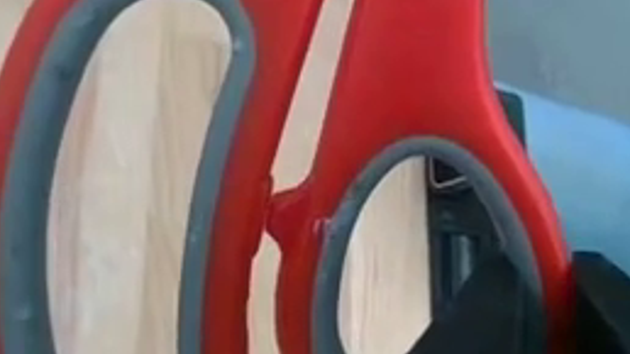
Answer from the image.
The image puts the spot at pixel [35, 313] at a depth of ten centimetres.
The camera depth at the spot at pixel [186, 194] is thirty-five centimetres.
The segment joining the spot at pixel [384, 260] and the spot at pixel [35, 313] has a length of twenty-nine centimetres.
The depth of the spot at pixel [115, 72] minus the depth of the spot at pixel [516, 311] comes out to twenty-seven centimetres.
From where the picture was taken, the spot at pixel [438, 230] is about forty centimetres away.
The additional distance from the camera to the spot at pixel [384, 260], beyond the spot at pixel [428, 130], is twenty-nine centimetres.
